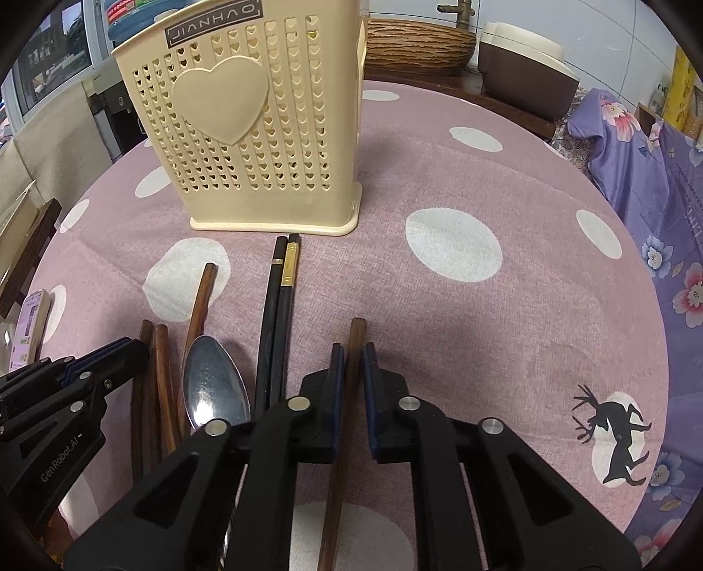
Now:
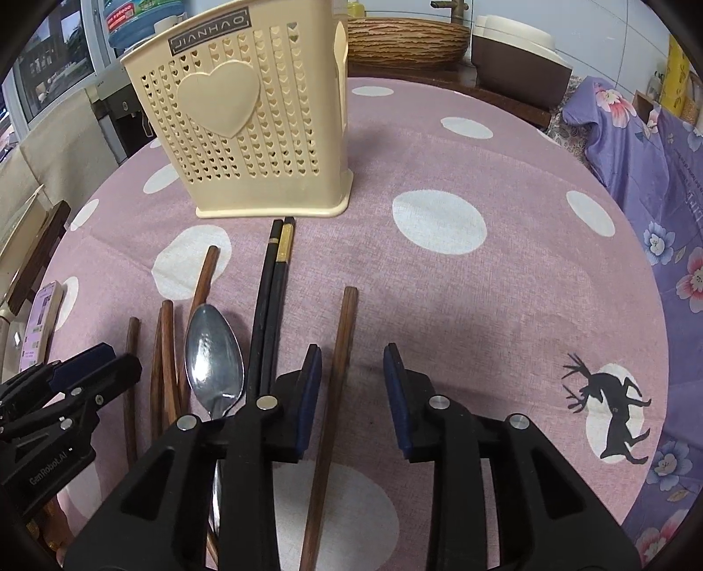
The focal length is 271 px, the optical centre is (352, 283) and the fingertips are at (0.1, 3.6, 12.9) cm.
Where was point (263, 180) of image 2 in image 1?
[266, 193]
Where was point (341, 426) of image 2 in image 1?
[355, 466]
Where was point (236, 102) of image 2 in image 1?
[240, 104]
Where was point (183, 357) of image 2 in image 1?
[182, 390]
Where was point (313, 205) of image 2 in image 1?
[321, 222]
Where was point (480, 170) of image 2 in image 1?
[493, 186]
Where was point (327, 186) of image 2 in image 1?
[337, 201]
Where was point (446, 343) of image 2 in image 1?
[463, 379]
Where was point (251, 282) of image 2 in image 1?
[253, 307]
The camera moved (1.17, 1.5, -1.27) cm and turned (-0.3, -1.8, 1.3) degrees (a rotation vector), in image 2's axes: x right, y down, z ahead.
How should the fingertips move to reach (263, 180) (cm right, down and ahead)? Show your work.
In image 1: (266, 193)
Lens distortion: too large to triangulate
Depth ≈ 16.8 cm
Right of the camera ≈ -6.1 cm
Down from the camera ≈ -7.0 cm
From the fingertips = (right, down, depth) - fingertips = (-6.1, -7.0, 16.8) - (0.1, 3.6, 12.9) = (-6.2, -10.6, 3.9) cm
Between the fingers? no
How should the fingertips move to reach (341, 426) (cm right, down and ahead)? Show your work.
In image 1: (355, 466)
Lens distortion: too large to triangulate
Depth ≈ 11.3 cm
Right of the camera ≈ -0.5 cm
Down from the camera ≈ 6.6 cm
From the fingertips = (right, down, depth) - fingertips = (-0.5, 6.6, 11.3) - (0.1, 3.6, 12.9) = (-0.6, 3.0, -1.6) cm
Between the fingers? no
